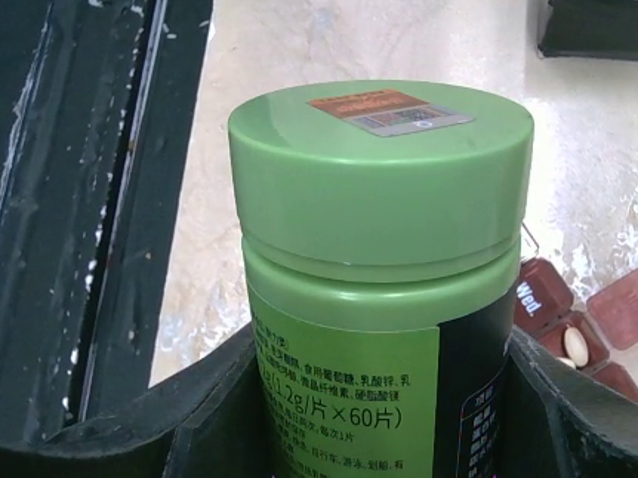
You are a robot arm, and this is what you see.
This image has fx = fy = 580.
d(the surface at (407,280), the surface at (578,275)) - 23 cm.
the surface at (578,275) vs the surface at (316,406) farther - The surface at (578,275).
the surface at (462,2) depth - 34 cm.
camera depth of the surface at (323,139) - 8 cm.
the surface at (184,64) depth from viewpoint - 37 cm.
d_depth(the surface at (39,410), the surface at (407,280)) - 24 cm.
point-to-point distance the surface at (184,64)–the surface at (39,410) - 21 cm.
